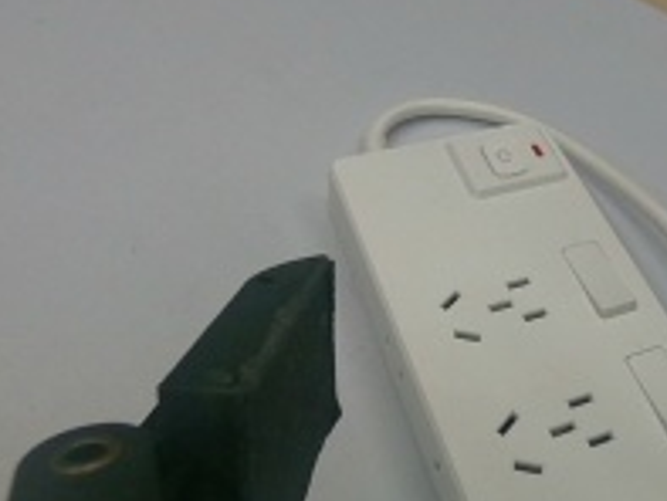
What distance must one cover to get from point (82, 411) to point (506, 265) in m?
0.137

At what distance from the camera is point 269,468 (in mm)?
76

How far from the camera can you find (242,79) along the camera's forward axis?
332 mm

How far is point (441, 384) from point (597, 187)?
124mm

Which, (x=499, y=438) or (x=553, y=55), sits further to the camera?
(x=553, y=55)

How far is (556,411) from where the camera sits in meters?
0.202

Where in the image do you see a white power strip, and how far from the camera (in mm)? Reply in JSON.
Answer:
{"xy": [570, 418], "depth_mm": 200}

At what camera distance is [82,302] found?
262mm

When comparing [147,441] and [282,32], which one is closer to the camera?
[147,441]

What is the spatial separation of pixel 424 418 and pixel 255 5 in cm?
23.6

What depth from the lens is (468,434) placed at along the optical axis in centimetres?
20.0

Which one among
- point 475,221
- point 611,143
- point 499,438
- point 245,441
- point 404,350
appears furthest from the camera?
point 611,143

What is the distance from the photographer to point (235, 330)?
83 millimetres

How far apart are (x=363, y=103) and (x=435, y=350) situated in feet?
0.460

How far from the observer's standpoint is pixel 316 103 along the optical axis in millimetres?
323

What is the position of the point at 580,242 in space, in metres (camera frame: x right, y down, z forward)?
(0.084, -0.003, 0.240)

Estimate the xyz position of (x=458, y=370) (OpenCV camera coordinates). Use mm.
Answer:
(37, 35, 213)

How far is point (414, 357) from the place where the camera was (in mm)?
217
